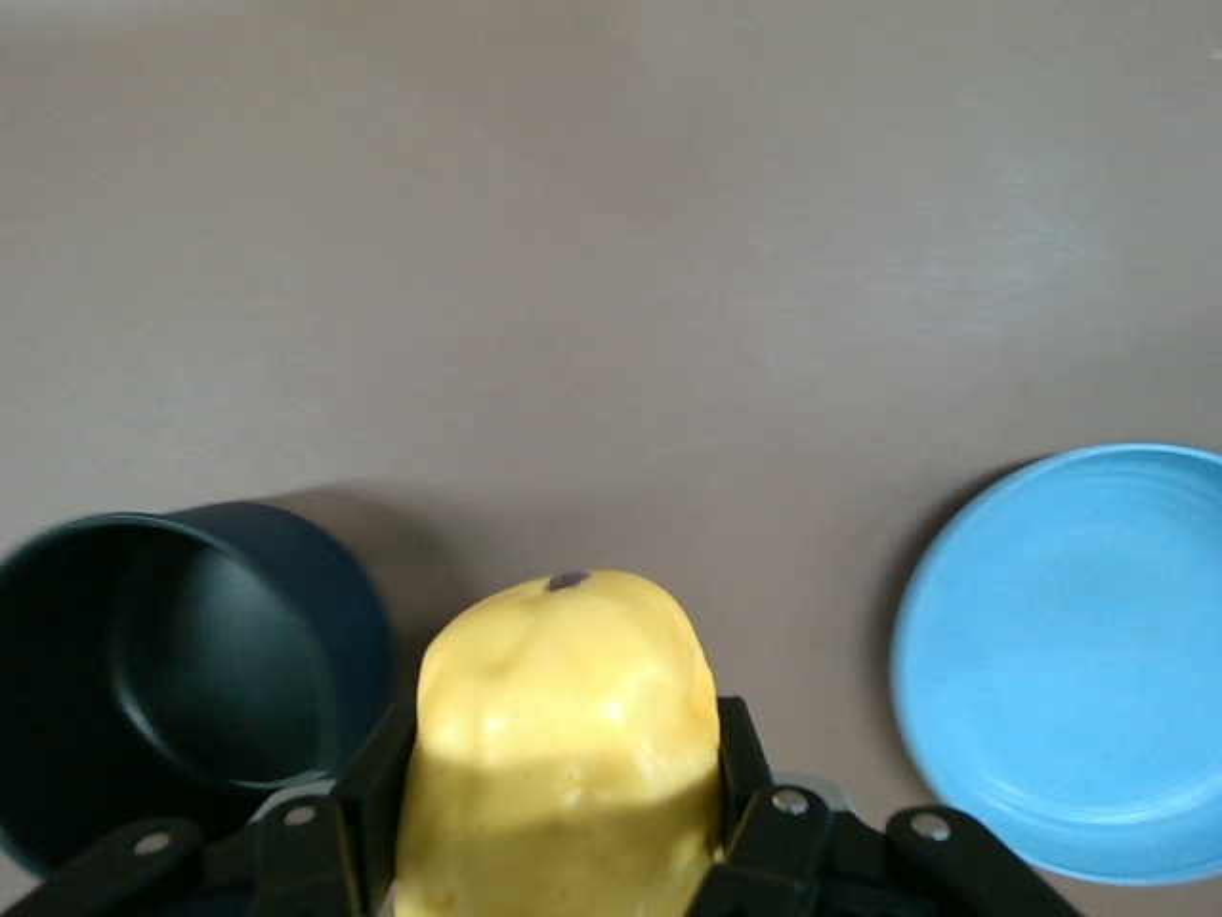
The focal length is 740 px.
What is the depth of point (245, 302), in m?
0.38
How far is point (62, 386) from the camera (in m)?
0.39
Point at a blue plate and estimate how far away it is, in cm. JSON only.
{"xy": [1058, 648], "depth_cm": 34.1}
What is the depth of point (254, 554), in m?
0.30
